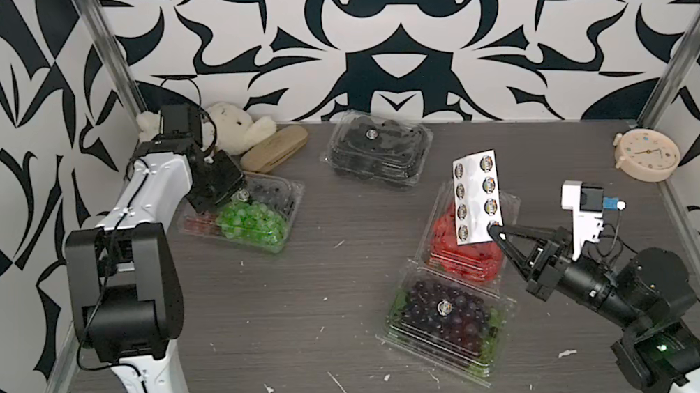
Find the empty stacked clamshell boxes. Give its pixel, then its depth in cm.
(365, 141), 109.0 cm
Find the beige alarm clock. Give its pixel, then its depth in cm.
(642, 155), 113.9 cm
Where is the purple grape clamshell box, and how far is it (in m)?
(460, 327), 0.842 m
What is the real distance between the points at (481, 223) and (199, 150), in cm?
41.2
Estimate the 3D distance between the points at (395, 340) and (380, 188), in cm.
35.6
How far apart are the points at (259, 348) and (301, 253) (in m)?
0.20
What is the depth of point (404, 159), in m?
1.05
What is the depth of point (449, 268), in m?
0.92
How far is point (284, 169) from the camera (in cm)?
114.0
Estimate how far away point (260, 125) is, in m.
1.14
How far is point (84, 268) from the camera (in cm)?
52.0
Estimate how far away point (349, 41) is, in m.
1.11
